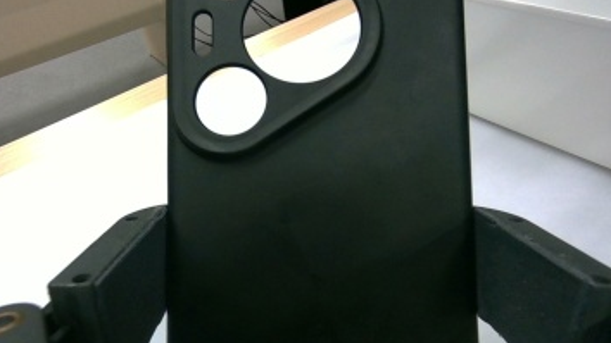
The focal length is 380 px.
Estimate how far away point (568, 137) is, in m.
0.261
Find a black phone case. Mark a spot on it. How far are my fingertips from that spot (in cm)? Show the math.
Where the fingertips would meet: pixel (318, 225), depth ≈ 11.4 cm
Black phone case: pixel (323, 316), depth ≈ 8.8 cm
Ahead = object depth - fingertip depth = 8.8 - 11.4 = -2.6 cm
Right of the fingertips ≈ -0.1 cm
Down from the fingertips ≈ 2.0 cm
Straight-line distance = √(ahead² + right² + down²) = √((-2.6)² + (-0.1)² + 2.0²) = 3.3 cm
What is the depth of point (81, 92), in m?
1.881
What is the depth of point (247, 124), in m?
0.346
